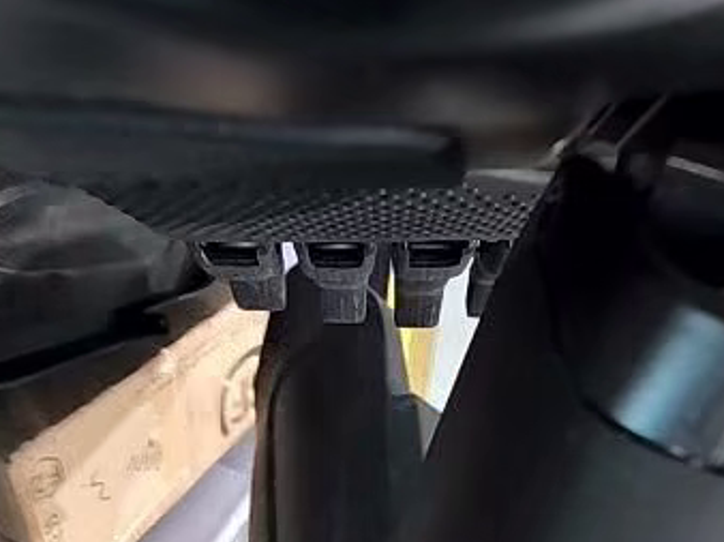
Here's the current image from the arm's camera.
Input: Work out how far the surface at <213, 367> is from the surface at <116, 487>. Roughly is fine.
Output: About 12 centimetres apart.
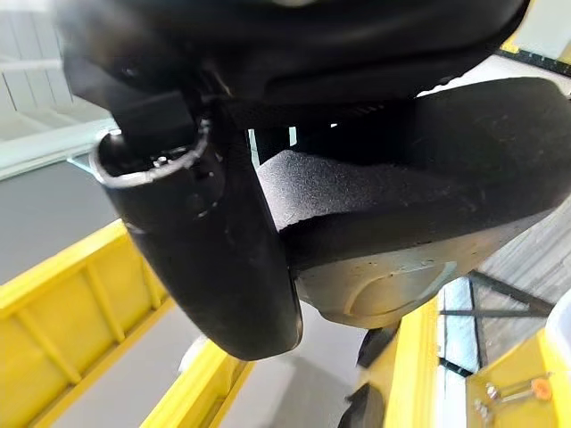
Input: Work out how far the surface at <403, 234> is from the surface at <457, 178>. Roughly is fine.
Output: About 2 centimetres apart.
